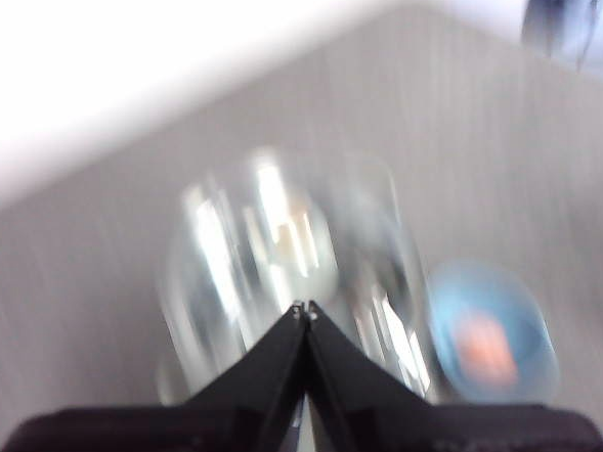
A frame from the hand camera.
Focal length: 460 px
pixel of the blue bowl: (492, 335)
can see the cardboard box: No.
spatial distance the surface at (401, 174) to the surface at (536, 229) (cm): 19.1
